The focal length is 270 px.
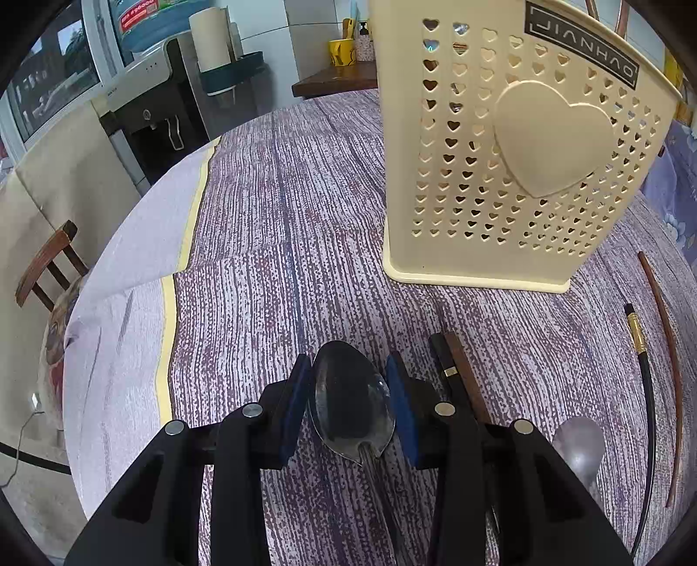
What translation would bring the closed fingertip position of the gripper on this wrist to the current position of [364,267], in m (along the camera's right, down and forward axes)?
(0.009, -0.050, 0.032)

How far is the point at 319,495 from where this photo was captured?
95 mm

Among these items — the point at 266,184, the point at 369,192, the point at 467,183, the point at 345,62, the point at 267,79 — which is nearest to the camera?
the point at 467,183

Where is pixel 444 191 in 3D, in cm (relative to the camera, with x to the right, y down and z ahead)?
(3.9, -4.1, 9.9)

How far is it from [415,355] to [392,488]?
67 mm

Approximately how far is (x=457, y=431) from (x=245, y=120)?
84.7 cm

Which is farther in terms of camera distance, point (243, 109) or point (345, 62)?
point (345, 62)

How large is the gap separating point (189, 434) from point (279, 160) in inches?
10.40

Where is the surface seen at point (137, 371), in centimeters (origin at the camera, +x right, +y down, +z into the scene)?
(-14.3, 5.3, 13.2)

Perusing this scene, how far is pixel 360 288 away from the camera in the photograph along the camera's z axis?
0.154m

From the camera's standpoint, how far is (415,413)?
73 millimetres

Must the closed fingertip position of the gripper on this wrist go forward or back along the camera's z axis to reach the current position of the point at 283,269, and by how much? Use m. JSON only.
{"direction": "forward", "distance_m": 0.034}

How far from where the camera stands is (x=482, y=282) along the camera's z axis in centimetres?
14.3

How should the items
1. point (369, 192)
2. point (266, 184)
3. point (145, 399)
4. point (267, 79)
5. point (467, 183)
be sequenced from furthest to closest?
1. point (267, 79)
2. point (266, 184)
3. point (369, 192)
4. point (145, 399)
5. point (467, 183)

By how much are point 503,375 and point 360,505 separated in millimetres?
94

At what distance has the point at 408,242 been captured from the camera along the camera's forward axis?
0.425 feet

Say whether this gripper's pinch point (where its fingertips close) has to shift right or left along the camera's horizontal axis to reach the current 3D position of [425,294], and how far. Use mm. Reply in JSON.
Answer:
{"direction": "right", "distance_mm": 43}

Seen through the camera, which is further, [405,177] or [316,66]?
[316,66]

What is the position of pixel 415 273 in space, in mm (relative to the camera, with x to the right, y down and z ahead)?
(38, -11, 150)

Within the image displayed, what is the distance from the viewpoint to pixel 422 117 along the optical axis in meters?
0.073

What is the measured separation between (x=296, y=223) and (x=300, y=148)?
0.128 metres

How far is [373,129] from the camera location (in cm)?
27.3

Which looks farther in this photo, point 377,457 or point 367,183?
point 367,183

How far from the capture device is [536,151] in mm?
70

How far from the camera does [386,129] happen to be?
0.083 metres

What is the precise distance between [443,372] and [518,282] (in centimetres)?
7.5

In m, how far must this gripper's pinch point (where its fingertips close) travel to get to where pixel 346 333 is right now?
0.016
